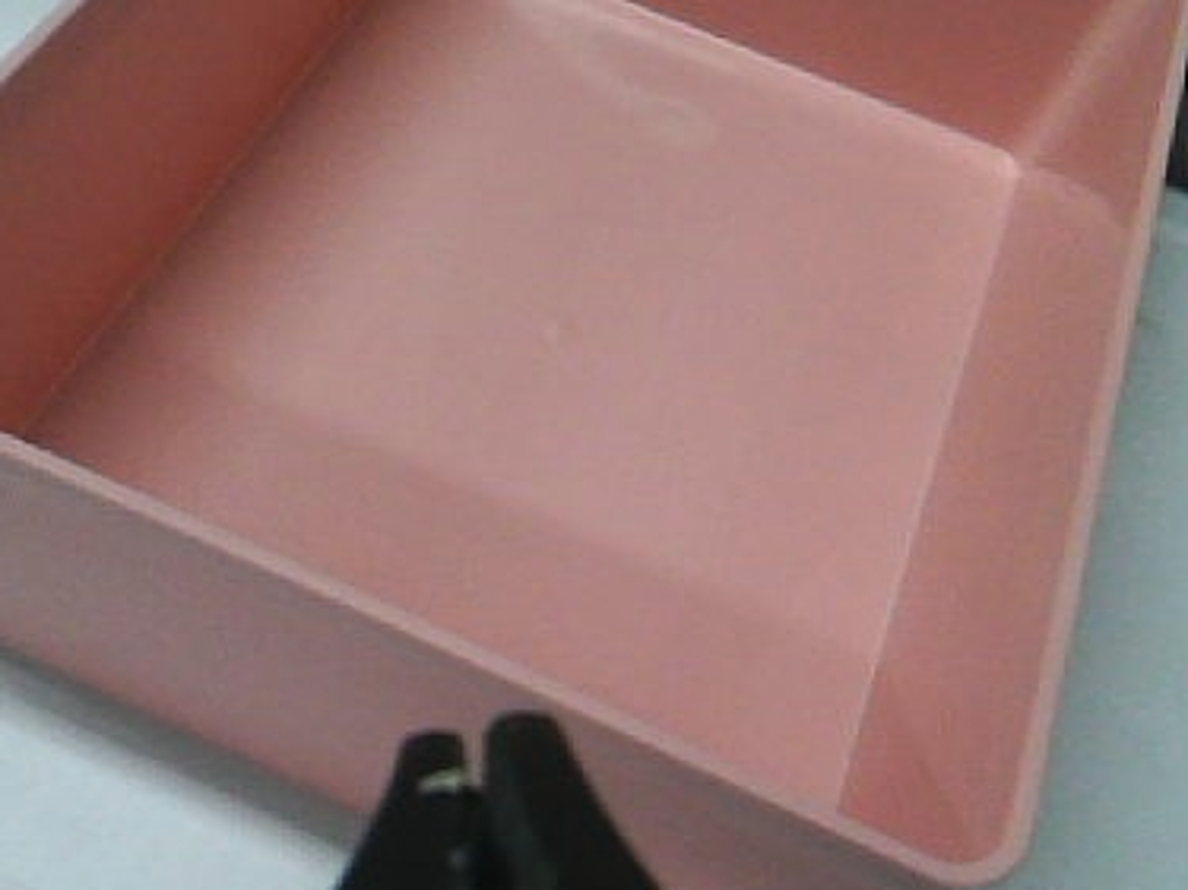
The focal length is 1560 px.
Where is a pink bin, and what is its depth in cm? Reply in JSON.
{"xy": [540, 258], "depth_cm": 45.3}
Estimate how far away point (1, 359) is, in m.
0.36
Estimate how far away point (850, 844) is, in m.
0.25
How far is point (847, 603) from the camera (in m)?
0.40
